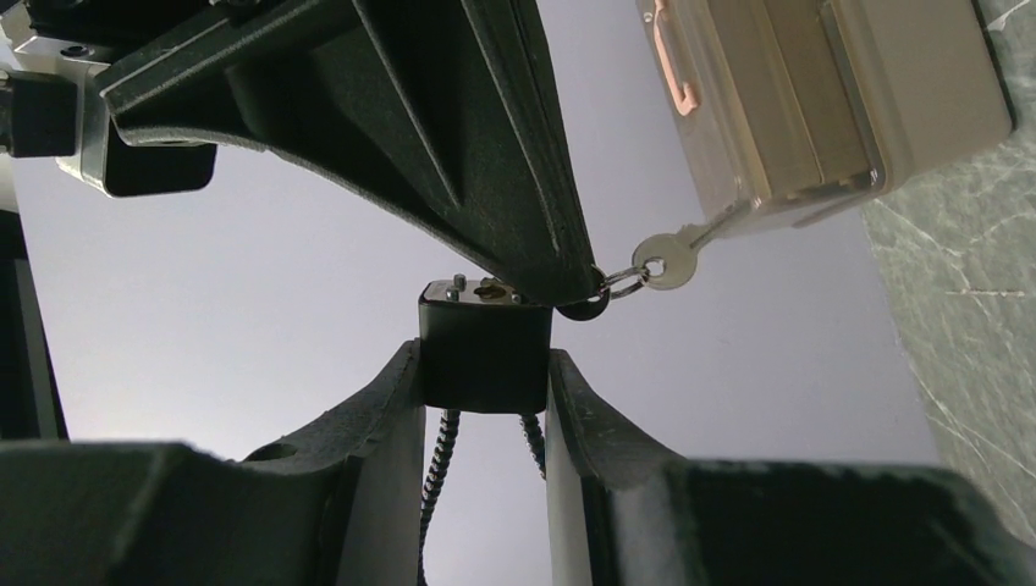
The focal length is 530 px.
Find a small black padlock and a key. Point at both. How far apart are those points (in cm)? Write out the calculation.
Small black padlock: at (484, 326), depth ~ 12.9 cm
Key: at (667, 250), depth ~ 12.7 cm
Difference in the image plane ~ 4.8 cm
Depth difference = 12.9 - 12.7 = 0.2 cm
Distance = sqrt(difference in the image plane**2 + depth difference**2) = sqrt(4.8**2 + 0.2**2) = 4.8 cm
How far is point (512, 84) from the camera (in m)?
0.107
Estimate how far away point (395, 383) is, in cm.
10.9
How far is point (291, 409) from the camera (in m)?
0.785
